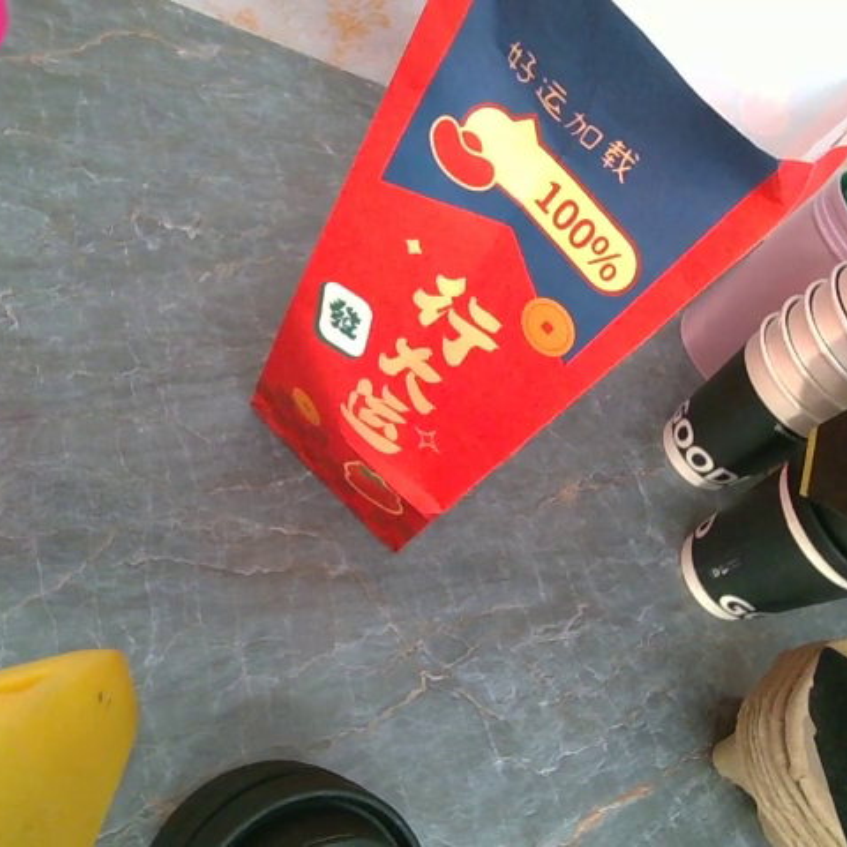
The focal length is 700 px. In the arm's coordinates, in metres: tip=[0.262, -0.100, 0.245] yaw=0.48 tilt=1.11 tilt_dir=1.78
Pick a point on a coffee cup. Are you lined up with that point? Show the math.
Coffee cup: pixel (777, 551)
Spot straight below the gripper: (209, 803)
Error right in the image ≈ 0.264 m
Error up in the image ≈ 0.126 m
Image right, in the arm's axes = (cos(yaw), sin(yaw)) = (cos(0.48), sin(0.48)) = (0.887, 0.462)
Image up, in the arm's axes = (-sin(yaw), cos(yaw)) = (-0.462, 0.887)
Move = error right × image right + error up × image up = 0.264 × (0.887, 0.462) + 0.126 × (-0.462, 0.887) = (0.176, 0.234) m
Goal = tip + move = (0.262, -0.100) + (0.176, 0.234) = (0.438, 0.134) m
Length of the move = √(0.176² + 0.234²) = 0.293 m
Lined up (within 0.02 m)? 0.293 ≥ 0.02, so no
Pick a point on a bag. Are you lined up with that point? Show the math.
Bag: pixel (503, 265)
Spot straight below the gripper: (209, 803)
Error right in the image ≈ 0.040 m
Error up in the image ≈ 0.146 m
Image right, in the arm's axes = (cos(yaw), sin(yaw)) = (cos(0.48), sin(0.48)) = (0.887, 0.462)
Image up, in the arm's axes = (-sin(yaw), cos(yaw)) = (-0.462, 0.887)
Move = error right × image right + error up × image up = 0.040 × (0.887, 0.462) + 0.146 × (-0.462, 0.887) = (-0.032, 0.148) m
Goal = tip + move = (0.262, -0.100) + (-0.032, 0.148) = (0.230, 0.048) m
Length of the move = √((-0.032)² + 0.148²) = 0.151 m
Lined up (within 0.02 m)? 0.151 ≥ 0.02, so no
